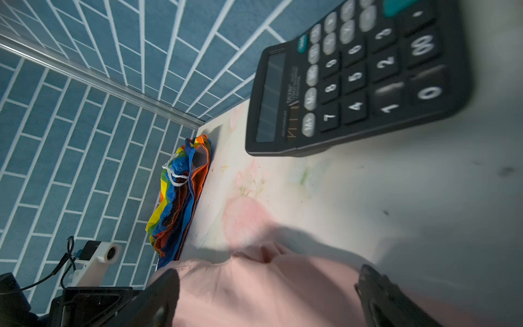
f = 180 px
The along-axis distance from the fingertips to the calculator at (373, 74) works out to 2.0 in.
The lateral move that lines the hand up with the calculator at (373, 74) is 2.4 in to the right.
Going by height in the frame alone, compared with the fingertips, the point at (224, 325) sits lower.
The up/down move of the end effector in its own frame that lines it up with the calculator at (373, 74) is 3.4 in up.
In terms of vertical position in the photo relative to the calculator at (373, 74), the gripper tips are further down.
